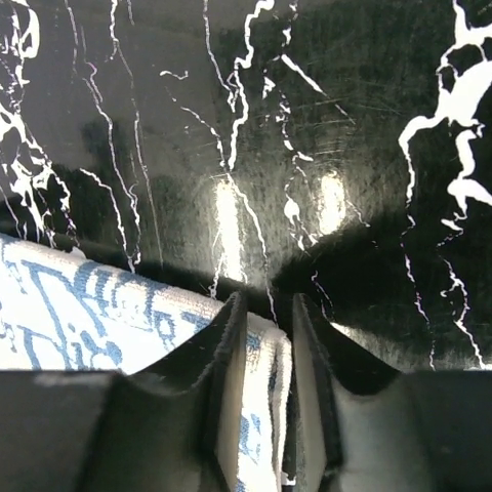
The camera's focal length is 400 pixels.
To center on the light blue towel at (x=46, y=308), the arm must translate left.
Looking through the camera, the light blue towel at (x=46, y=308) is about 8.8 inches away.
